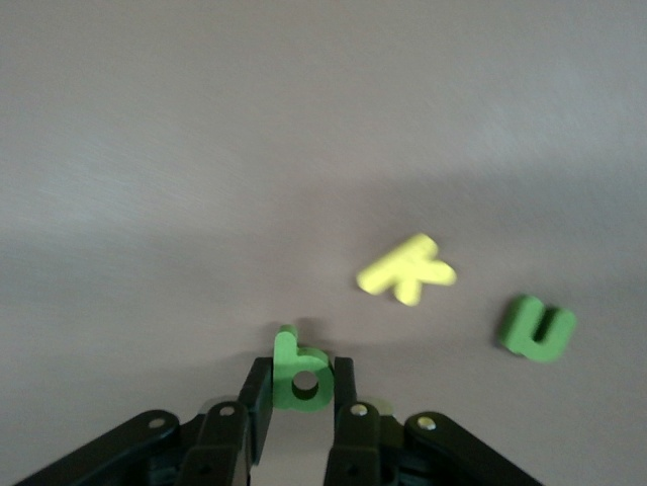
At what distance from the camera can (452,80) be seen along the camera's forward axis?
0.15m

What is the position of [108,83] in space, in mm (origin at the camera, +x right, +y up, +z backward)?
(-87, 65, -154)

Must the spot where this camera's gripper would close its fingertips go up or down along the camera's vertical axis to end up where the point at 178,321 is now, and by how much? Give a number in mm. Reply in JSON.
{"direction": "up", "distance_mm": 31}

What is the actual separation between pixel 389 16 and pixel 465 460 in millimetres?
152

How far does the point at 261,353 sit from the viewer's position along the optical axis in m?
0.17

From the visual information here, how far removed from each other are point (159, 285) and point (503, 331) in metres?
0.15

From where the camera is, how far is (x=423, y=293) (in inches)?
6.46

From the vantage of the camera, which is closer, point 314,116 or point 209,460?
point 209,460

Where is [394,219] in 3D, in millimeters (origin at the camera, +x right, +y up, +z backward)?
(28, 11, -160)

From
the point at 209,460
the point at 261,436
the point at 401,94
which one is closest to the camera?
the point at 209,460

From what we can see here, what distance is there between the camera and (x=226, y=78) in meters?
0.15

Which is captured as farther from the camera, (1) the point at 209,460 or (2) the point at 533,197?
(2) the point at 533,197

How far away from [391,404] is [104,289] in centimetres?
13.2

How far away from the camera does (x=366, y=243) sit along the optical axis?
162 millimetres

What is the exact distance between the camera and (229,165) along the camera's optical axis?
0.16 meters

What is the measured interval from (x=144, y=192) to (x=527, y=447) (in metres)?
0.20

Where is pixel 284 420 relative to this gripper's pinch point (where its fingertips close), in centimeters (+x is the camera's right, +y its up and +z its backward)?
(-0.8, -1.4, -0.7)

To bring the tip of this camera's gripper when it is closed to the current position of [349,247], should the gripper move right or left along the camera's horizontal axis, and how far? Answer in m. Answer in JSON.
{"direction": "right", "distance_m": 0.020}

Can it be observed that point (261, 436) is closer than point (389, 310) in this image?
Yes

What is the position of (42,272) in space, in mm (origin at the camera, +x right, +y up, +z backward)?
(-120, -11, -164)

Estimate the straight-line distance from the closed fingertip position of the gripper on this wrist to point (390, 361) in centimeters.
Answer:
4.0

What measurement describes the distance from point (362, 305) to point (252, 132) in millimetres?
84

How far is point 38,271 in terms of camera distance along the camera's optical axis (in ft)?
0.54

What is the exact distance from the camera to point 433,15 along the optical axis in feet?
0.49

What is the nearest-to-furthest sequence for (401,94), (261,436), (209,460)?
(209,460), (261,436), (401,94)

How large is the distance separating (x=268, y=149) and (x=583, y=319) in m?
0.15

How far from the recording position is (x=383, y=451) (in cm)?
10.6
